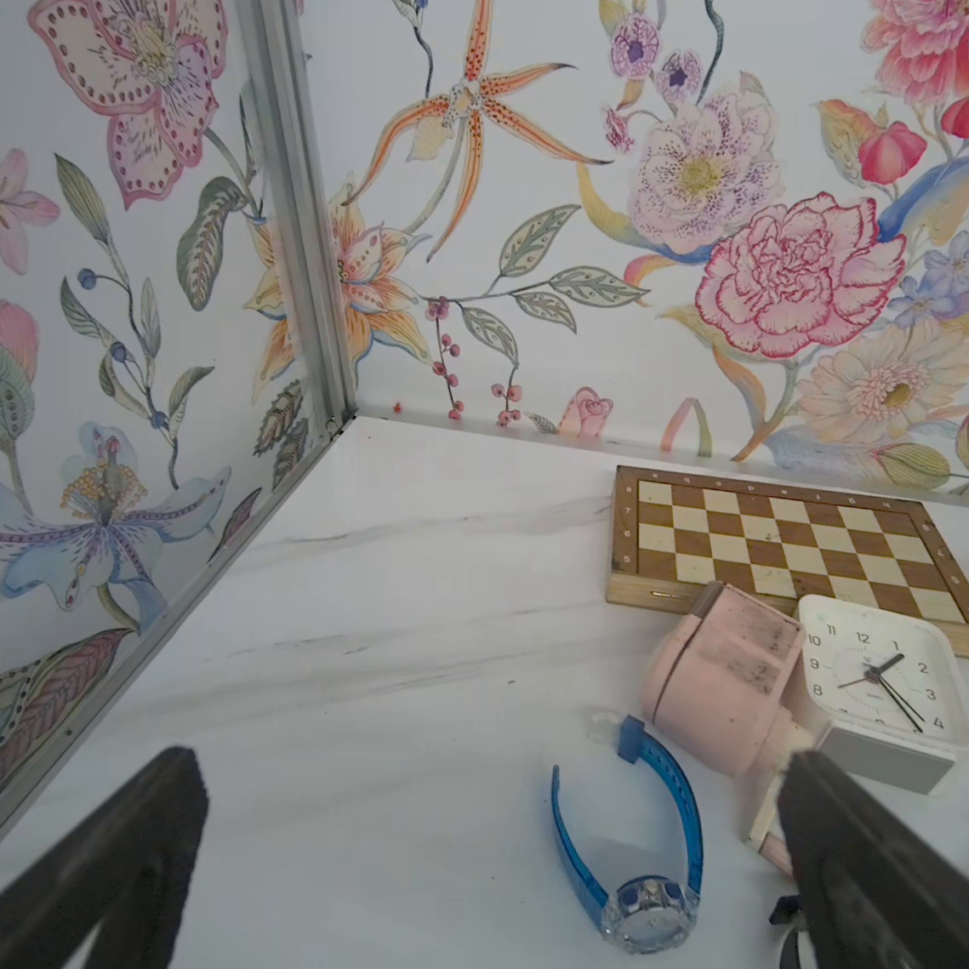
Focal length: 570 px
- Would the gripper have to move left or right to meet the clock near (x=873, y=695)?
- I'm going with right.
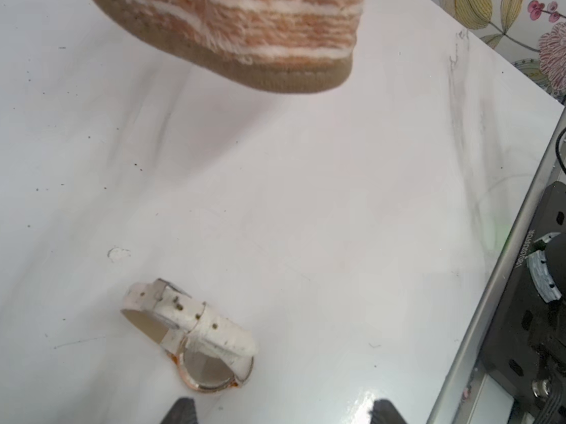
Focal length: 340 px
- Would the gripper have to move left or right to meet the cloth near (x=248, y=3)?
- I'm going with left.
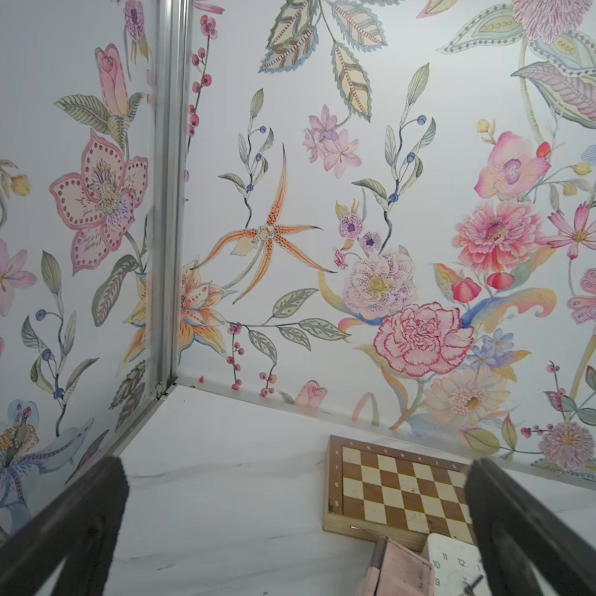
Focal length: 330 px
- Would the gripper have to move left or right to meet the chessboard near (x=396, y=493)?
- I'm going with right.
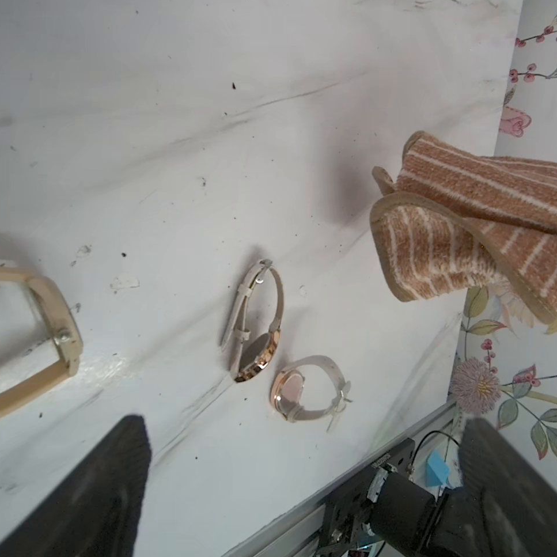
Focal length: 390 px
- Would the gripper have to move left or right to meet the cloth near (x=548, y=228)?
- I'm going with right.
